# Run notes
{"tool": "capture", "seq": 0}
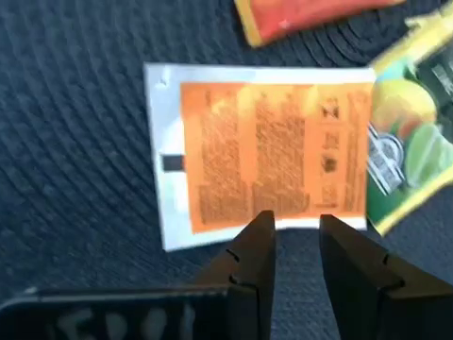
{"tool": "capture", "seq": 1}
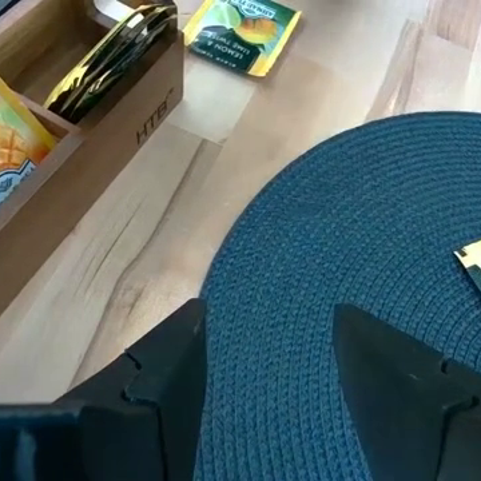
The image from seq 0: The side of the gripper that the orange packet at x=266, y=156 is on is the left.
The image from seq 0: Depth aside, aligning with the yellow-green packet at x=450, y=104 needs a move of 64mm right and 39mm up.
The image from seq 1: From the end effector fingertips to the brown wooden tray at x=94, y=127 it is 136mm.
